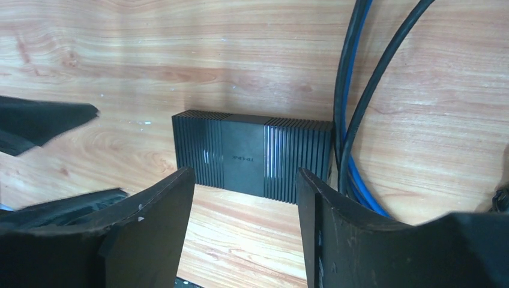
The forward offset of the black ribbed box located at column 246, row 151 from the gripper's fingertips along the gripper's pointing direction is 4.8 centimetres.
